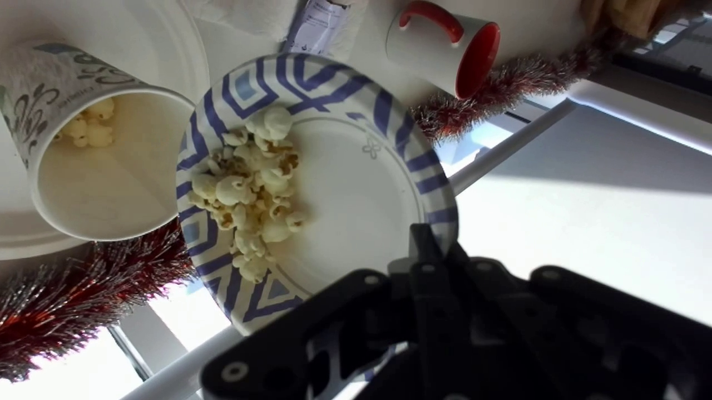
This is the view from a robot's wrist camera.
1. Which is further into the scene, the spot at (82, 315) or the spot at (201, 133)?
A) the spot at (82, 315)
B) the spot at (201, 133)
A)
2. Give me the depth of the white plate near (350, 200).
A) 0.39 meters
B) 0.76 meters
C) 0.20 meters
C)
3. Quick one: depth of the spot at (233, 175)?
A) 0.20 meters
B) 0.29 meters
C) 0.14 meters
D) 0.42 meters
A)
4. What's the camera's distance to the spot at (511, 236)?
A) 0.13 meters
B) 0.23 meters
C) 0.72 meters
D) 0.41 meters
C)
5. Where along the depth axis is the spot at (627, 140), counting from the camera?
A) 0.95 meters
B) 0.55 meters
C) 0.32 meters
D) 0.19 meters
A)
6. How much greater is the camera distance to the spot at (130, 274) than to the spot at (336, 363)?
A) 0.91 meters
B) 1.81 meters
C) 0.46 meters
D) 0.23 meters
D)
